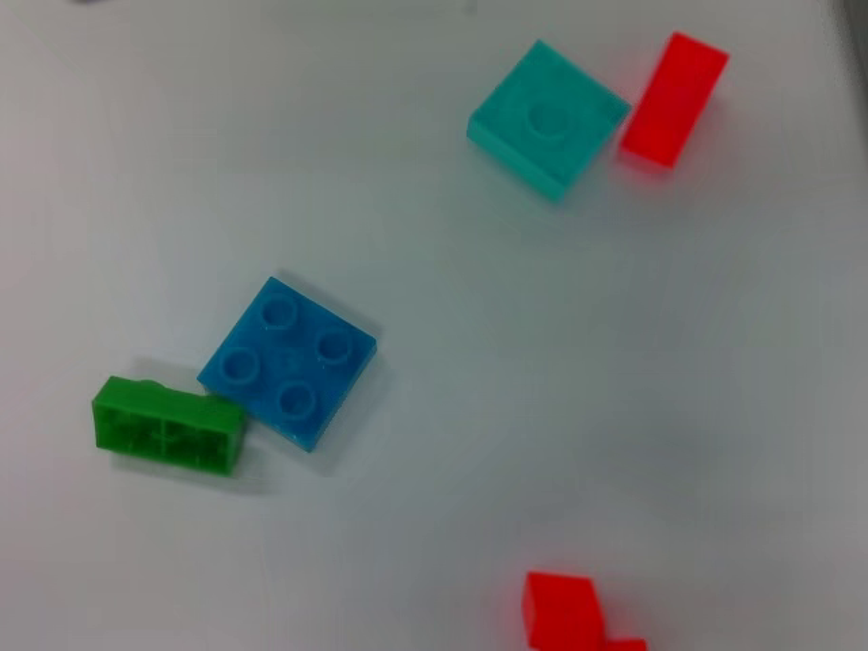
quick one: in the image, would the blue block located at (290, 360) go down or up to get to the red block located at (676, 95)?
=> Up.
Does the blue block located at (290, 360) have a width above 20 mm?
=> Yes.
The blue block located at (290, 360) is the destination. Which way should the red block located at (676, 95) be pushed: left or right?
=> Left.
